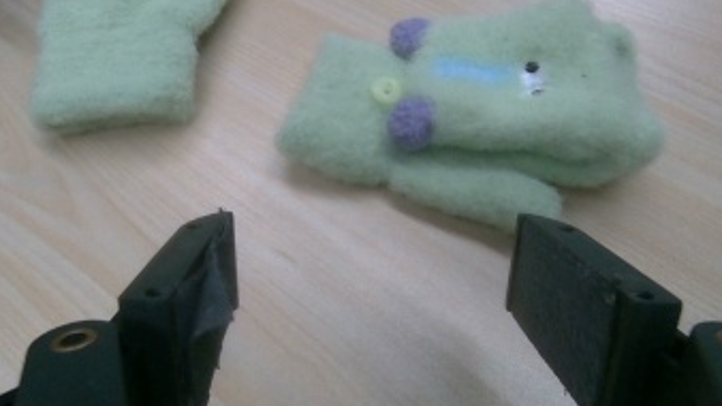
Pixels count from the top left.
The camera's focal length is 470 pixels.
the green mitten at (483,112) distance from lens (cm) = 14.0
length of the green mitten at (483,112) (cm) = 10.7
